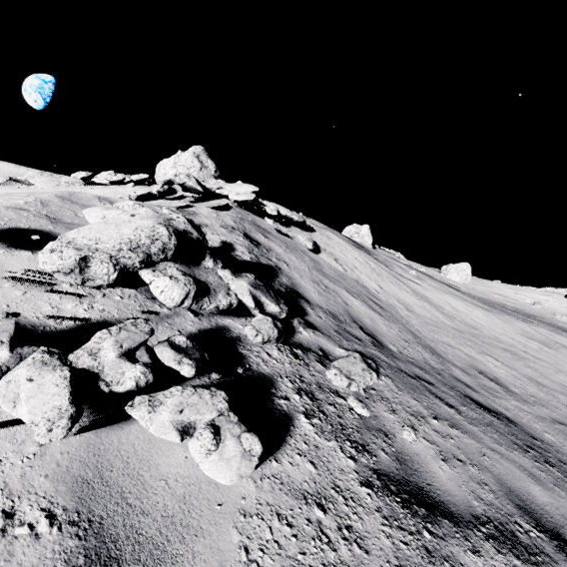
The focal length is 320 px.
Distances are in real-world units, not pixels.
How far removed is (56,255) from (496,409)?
7610 mm

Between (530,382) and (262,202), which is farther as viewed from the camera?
(262,202)

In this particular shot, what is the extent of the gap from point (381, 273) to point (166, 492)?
13.5 metres

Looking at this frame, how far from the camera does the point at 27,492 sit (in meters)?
1.84

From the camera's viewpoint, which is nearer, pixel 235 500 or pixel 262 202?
pixel 235 500

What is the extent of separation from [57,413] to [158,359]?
3.99 ft

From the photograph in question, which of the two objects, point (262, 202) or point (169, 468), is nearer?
point (169, 468)

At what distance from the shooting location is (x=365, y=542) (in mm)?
2330

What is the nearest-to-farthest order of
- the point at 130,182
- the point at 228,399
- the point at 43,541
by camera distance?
the point at 43,541 < the point at 228,399 < the point at 130,182

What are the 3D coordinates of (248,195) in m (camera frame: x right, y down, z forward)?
(-1.30, -3.29, 11.87)

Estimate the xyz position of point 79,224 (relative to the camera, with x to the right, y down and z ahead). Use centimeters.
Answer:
(-357, -104, 565)

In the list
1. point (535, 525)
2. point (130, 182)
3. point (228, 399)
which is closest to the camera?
point (228, 399)

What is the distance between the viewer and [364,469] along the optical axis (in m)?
2.96

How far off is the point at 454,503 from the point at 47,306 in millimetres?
4394

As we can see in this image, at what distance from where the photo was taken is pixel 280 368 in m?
3.88

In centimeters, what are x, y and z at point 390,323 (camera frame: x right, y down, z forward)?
(278, 104, 821)

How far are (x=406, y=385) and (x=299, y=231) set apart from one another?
1030 centimetres

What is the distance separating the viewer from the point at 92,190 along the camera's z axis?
15.6m

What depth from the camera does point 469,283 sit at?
37.3m

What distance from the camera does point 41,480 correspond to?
1910 millimetres

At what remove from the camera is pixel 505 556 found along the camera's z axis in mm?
2704

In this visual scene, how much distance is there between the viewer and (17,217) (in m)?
4.82

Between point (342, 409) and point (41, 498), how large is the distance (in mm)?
2736
